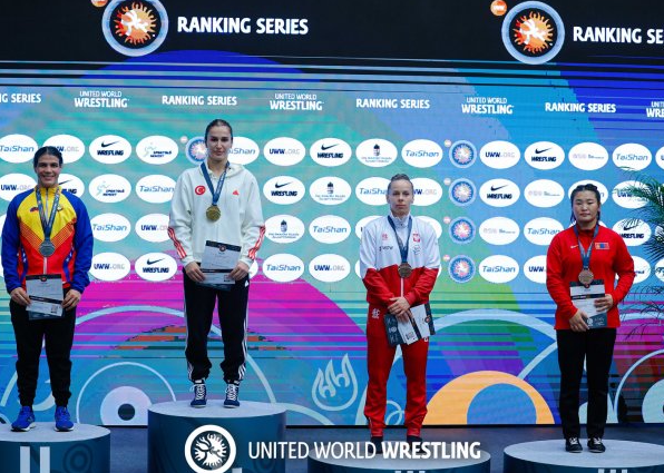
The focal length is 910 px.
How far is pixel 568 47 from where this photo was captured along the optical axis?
21.1ft

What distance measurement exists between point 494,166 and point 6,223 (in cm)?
332

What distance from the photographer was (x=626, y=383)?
21.0 ft

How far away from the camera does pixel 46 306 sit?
174 inches

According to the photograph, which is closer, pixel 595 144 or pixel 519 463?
pixel 519 463

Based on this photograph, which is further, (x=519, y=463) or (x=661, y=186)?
(x=661, y=186)

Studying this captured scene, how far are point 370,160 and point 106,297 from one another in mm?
2023

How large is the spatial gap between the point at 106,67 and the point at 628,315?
4.01 metres

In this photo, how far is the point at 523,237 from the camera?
636cm

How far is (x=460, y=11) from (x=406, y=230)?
7.43 feet

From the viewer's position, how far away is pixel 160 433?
4.28 m

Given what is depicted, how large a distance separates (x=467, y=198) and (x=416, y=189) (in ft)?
1.19

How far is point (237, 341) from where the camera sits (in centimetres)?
464

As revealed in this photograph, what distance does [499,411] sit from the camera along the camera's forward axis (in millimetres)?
6299

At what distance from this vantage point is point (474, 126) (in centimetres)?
634

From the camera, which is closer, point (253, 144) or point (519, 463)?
point (519, 463)

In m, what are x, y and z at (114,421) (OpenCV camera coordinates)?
(-1.46, 1.24, 6.13)

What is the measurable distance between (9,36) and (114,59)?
715mm

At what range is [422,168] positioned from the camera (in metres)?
6.31

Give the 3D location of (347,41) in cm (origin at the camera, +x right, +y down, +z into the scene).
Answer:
(10, -135, 630)

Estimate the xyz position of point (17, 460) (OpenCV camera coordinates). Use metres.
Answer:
(-1.44, 1.03, 4.17)
